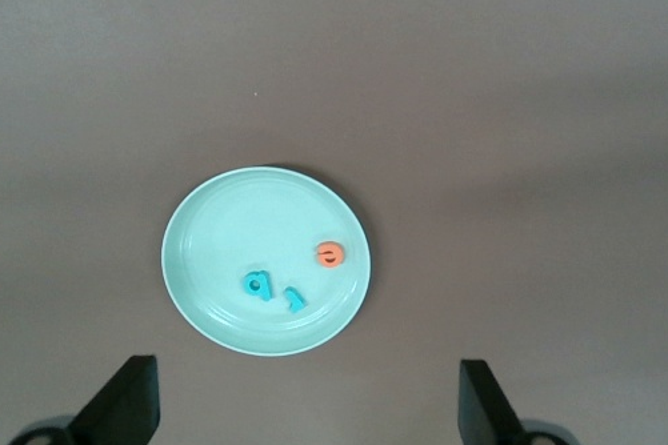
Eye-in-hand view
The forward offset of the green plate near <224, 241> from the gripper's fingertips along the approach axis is 339 mm.
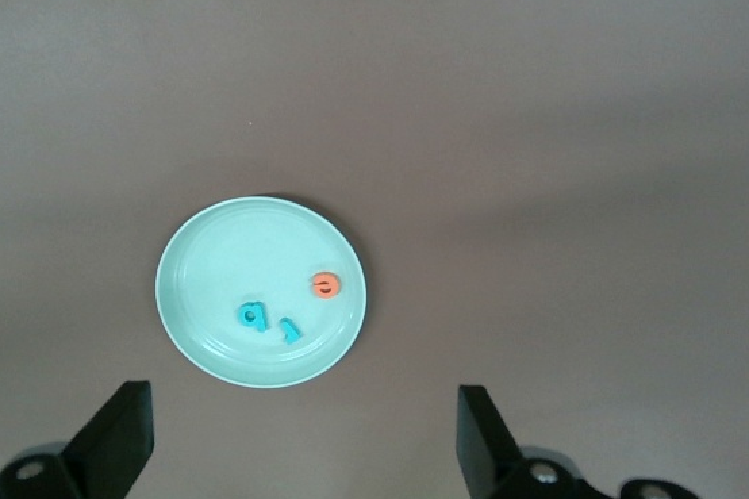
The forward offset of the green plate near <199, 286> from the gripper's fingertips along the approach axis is 344 mm.
